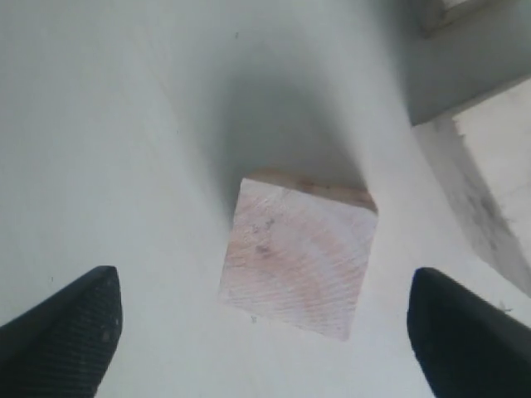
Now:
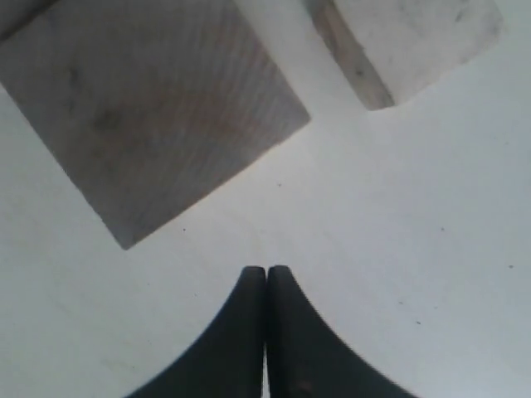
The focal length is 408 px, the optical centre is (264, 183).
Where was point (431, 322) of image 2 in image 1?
out of view
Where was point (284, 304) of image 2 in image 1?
on the gripper
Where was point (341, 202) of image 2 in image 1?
out of view
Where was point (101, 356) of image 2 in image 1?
out of view
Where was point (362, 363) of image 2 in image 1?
on the gripper
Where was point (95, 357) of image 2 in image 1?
out of view
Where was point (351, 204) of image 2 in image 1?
out of view
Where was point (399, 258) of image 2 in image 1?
out of view
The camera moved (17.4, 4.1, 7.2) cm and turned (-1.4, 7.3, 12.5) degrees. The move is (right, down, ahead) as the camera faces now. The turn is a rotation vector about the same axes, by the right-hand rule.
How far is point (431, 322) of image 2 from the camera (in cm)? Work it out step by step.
Match in image 1: out of view, so can't triangulate
Depth ~ 16.8 cm
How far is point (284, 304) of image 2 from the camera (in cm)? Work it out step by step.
Match in image 1: it moves with the camera, so can't triangulate
Depth ~ 9.3 cm
